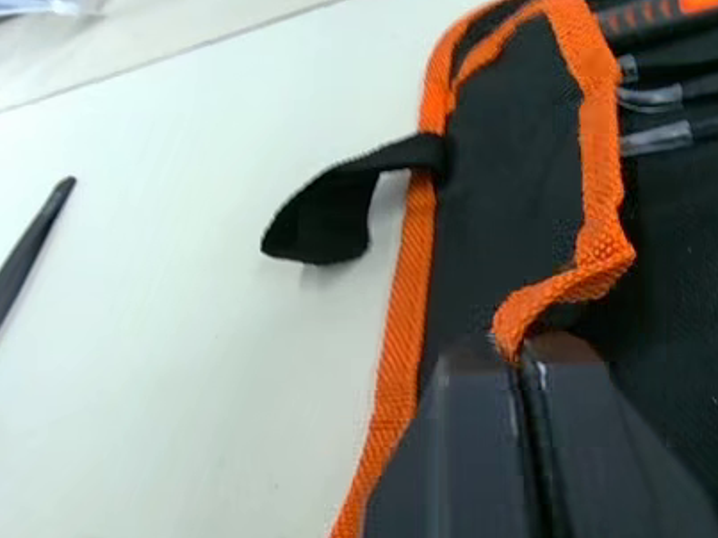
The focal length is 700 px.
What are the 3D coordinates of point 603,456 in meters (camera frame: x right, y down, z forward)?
(0.023, 0.018, 0.063)

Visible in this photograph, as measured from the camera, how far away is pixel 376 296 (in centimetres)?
17.1

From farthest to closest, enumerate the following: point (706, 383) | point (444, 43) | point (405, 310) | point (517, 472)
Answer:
1. point (444, 43)
2. point (405, 310)
3. point (706, 383)
4. point (517, 472)

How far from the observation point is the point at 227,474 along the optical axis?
0.509ft

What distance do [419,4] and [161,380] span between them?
16.0 cm

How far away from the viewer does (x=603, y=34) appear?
171 mm

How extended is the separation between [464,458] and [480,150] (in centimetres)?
12.4

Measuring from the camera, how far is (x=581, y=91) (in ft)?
0.510

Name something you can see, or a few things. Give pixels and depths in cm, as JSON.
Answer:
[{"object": "orange strap", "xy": [581, 259], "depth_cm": 12.1}]

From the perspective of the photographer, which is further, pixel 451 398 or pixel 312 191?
pixel 312 191

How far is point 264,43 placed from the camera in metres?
0.293

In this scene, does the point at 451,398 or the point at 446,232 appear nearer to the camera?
the point at 451,398

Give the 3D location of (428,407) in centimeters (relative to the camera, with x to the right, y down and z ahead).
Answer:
(0.7, 1.4, 7.1)

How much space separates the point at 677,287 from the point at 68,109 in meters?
0.300

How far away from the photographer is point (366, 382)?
0.155 m

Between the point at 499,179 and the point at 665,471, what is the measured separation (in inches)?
4.35

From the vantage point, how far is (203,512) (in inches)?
5.96

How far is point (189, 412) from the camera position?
0.561 feet
